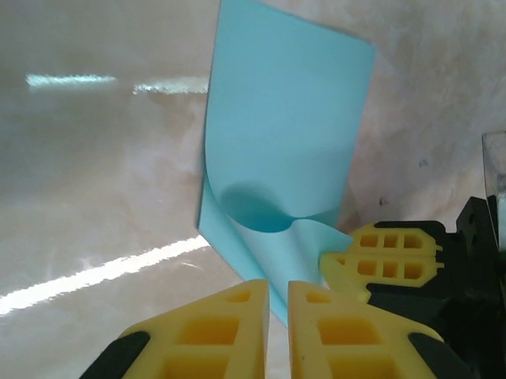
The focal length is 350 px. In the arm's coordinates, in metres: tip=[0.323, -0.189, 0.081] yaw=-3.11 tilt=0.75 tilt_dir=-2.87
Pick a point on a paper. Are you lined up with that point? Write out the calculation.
Paper: pixel (291, 77)
Where the gripper would land, going straight down: (169, 219)
Offset right in the picture ≈ 0.064 m
Offset up in the picture ≈ 0.053 m
Picture right, in the arm's axes = (cos(yaw), sin(yaw)) = (cos(-3.11), sin(-3.11)) = (-1.000, -0.032)
Picture up, in the arm's axes = (-sin(yaw), cos(yaw)) = (0.032, -1.000)
Move = offset right × picture right + offset up × picture up = 0.064 × (-1.000, -0.032) + 0.053 × (0.032, -1.000) = (-0.062, -0.055) m
Goal = tip + move = (0.323, -0.189) + (-0.062, -0.055) = (0.261, -0.244) m
Distance to move = √((-0.062)² + (-0.055)²) = 0.083 m
Lined up (within 0.02 m)? 0.083 ≥ 0.02, so no
